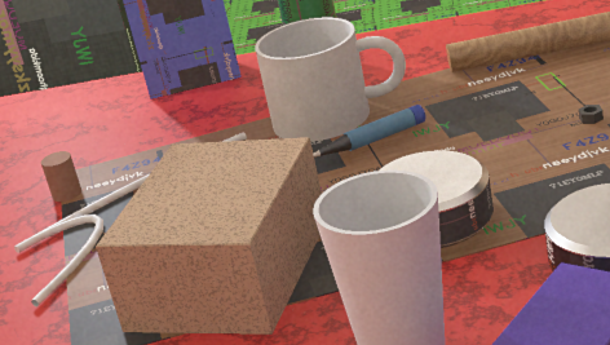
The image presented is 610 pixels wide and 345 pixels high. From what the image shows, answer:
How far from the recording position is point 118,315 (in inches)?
32.08

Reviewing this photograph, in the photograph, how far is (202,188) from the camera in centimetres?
83.2

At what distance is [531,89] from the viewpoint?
1027 mm

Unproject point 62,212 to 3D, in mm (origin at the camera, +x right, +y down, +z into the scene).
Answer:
(-198, 33, 996)

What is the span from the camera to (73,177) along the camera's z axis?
1.010 meters

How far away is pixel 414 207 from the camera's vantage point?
72.0 centimetres

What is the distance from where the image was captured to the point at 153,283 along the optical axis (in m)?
0.792

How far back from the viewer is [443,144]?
0.973 meters

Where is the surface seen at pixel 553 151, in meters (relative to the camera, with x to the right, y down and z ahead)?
(0.184, -0.015, 0.928)

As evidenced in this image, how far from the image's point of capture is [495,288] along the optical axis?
0.788m

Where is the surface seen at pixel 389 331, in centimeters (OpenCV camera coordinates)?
(4.8, 9.0, 70.1)

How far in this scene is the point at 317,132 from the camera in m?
1.018
